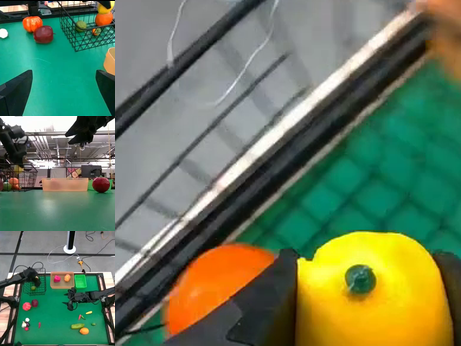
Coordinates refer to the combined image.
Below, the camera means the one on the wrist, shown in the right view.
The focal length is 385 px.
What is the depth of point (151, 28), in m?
1.56
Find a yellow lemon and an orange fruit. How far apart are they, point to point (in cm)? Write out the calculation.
Yellow lemon: pixel (365, 321), depth ≈ 8.1 cm
Orange fruit: pixel (218, 279), depth ≈ 18.2 cm
Difference across the image ≈ 6.2 cm
Depth difference = 18.2 - 8.1 = 10.1 cm
Straight-line distance = √(difference across the image² + depth difference²) = √(6.2² + 10.1²) = 11.9 cm
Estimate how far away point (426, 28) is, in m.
0.26
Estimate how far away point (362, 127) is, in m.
0.27
